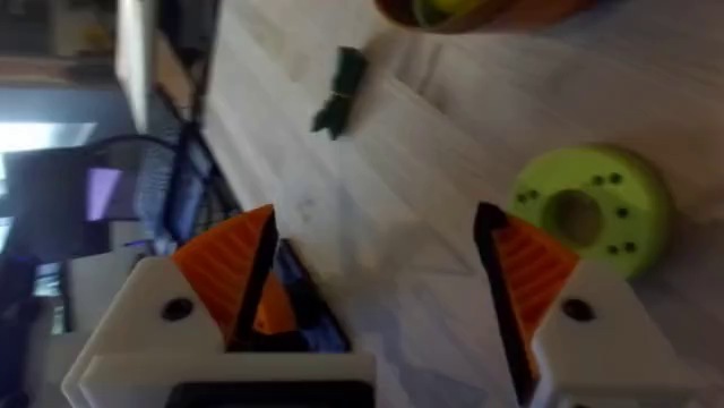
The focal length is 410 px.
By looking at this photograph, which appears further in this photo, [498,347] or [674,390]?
[498,347]

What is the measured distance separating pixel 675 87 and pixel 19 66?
3.741 m

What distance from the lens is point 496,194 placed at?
0.305 metres

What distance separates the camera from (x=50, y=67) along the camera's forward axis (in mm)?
2930

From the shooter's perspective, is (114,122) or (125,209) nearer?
(125,209)

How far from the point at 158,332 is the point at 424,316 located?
28.5cm

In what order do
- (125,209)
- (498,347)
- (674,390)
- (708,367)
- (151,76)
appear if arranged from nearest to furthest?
(674,390) < (708,367) < (498,347) < (125,209) < (151,76)

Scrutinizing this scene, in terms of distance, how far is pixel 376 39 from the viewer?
406mm

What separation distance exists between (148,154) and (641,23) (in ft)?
3.717

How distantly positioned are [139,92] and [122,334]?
7.304 ft

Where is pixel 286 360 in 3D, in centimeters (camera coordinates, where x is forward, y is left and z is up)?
(11.7, 2.3, -4.6)

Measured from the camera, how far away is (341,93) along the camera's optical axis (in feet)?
1.425

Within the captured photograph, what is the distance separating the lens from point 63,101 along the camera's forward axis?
268.7 cm

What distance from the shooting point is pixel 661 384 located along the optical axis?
0.078 m

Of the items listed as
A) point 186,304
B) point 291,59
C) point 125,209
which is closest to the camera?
point 186,304

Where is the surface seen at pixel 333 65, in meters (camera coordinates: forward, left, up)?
(0.470, 0.039, 0.151)

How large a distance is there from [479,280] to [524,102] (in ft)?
0.453

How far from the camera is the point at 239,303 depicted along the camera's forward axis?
0.149m

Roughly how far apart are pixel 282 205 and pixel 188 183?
1.619ft

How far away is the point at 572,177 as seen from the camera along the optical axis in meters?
0.239

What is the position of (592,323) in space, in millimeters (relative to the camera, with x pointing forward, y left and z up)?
(90, -49, -28)

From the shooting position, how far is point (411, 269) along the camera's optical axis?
15.30 inches
